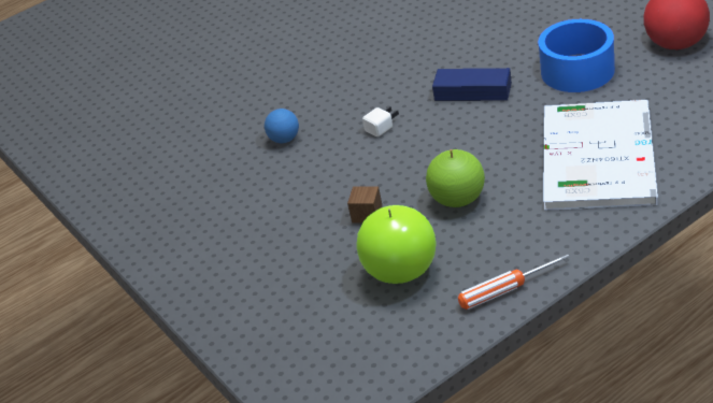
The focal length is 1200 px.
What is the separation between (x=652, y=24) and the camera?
4.830 feet

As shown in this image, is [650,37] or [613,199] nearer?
[613,199]

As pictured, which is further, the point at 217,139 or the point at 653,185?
the point at 217,139

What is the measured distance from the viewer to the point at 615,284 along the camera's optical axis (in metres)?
2.317

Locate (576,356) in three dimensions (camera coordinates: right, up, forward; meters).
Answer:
(0.405, -0.285, 2.194)

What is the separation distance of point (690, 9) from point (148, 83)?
28.56 inches

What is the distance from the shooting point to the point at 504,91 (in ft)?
4.822

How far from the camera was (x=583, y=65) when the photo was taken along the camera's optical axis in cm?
144.1

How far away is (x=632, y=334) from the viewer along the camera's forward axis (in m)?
2.210

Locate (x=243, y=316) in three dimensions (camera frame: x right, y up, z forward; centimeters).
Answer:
(-11.9, -12.1, 126.4)

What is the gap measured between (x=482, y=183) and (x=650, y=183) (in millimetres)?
182

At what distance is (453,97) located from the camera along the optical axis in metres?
1.493

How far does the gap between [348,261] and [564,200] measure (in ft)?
0.799

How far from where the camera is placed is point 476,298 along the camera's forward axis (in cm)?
120.7

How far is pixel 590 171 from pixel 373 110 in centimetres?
29.1

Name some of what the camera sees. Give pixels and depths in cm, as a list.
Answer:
- screwdriver [497,286]: 121.2 cm
- block [472,84]: 147.5 cm
- book [598,156]: 134.6 cm

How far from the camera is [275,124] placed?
1.461 meters
